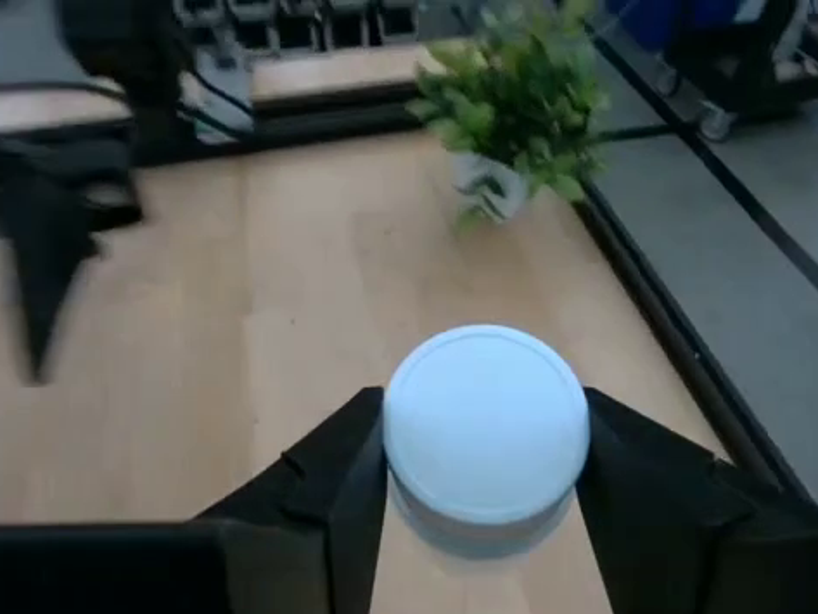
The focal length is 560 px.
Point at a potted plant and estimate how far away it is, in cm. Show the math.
Position in the image: (512, 102)
Edges: (427, 127), (606, 97)
Span in pixels = √((606 - 427)² + (127 - 97)²) = 181 px
True span ≈ 12.9 cm
Distance from the camera = focal length × true span / span in pixels = 560 × 12.9 / 181 = 39.9 cm
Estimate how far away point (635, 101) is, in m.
2.104
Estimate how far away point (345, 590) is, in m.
0.069
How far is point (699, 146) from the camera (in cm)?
192.8
